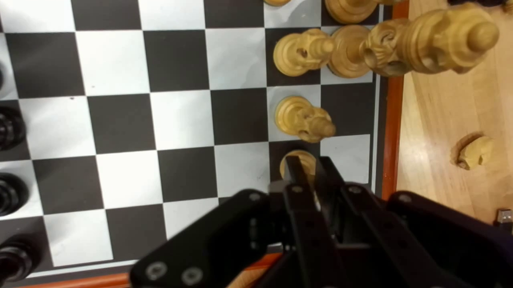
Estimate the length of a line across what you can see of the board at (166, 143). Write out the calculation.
Actual size: about 25.6 cm
Endpoints: (21, 143), (382, 143)
Size in the image = 382 - 21 = 361 px
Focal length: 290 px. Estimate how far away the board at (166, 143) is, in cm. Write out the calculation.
Distance from the camera = focal length * actual size / size in the image = 290 * 25.6 / 361 = 20.6 cm
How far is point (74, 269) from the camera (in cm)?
21.6
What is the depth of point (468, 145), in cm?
26.1
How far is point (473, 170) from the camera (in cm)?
27.7
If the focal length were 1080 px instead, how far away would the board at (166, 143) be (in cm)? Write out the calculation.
Distance from the camera = focal length * actual size / size in the image = 1080 * 25.6 / 361 = 76.6 cm
